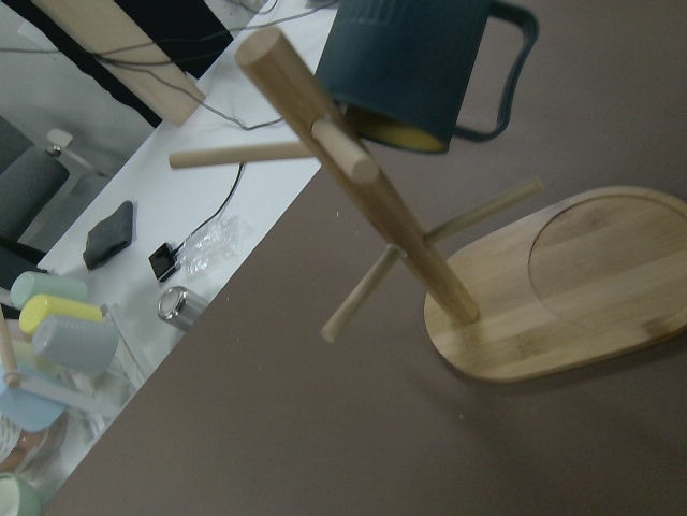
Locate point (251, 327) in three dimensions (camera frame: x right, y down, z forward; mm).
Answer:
(-99, 71, 536)

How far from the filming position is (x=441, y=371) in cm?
40.5

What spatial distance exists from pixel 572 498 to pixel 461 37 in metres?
0.286

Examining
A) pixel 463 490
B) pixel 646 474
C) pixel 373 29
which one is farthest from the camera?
pixel 463 490

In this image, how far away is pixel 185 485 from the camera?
473mm

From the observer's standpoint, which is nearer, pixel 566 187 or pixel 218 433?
pixel 566 187

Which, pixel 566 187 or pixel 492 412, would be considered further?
pixel 566 187

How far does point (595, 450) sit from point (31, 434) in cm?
67.8

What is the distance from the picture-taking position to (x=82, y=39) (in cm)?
92.8

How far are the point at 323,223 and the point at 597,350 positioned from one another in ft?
1.024

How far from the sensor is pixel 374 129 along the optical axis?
0.867ft

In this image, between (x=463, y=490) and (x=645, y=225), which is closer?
(x=463, y=490)

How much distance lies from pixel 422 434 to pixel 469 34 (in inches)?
11.15

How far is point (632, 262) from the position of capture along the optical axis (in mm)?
368

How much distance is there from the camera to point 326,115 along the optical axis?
23.3 centimetres

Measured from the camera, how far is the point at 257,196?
0.819 m

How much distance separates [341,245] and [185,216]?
1.514ft

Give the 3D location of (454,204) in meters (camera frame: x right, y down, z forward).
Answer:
(0.107, -0.055, 0.486)

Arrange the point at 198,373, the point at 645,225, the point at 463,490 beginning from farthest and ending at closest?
the point at 198,373 > the point at 645,225 > the point at 463,490

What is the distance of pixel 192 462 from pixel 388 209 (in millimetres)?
345

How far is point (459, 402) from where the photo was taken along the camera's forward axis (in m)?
0.385

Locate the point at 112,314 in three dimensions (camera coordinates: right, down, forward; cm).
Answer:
(-37.7, 8.7, 81.1)

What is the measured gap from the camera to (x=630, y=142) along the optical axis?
426mm
